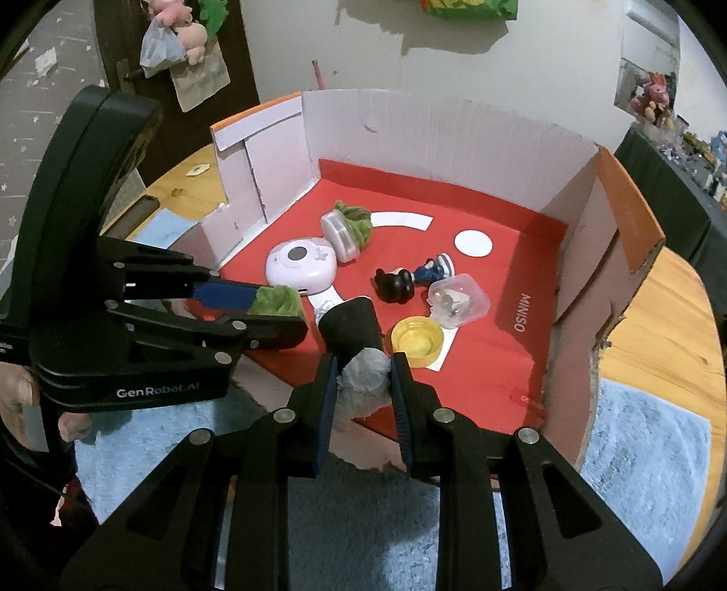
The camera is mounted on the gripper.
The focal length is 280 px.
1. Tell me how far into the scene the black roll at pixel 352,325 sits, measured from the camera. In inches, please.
About 5.1 in.
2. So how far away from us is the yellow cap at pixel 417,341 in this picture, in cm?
About 16.1 cm.
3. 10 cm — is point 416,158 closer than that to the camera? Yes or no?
No.
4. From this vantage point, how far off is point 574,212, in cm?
About 17.5 cm.
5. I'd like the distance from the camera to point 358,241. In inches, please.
About 7.9 in.
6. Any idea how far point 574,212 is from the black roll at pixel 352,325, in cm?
About 20.1 cm.
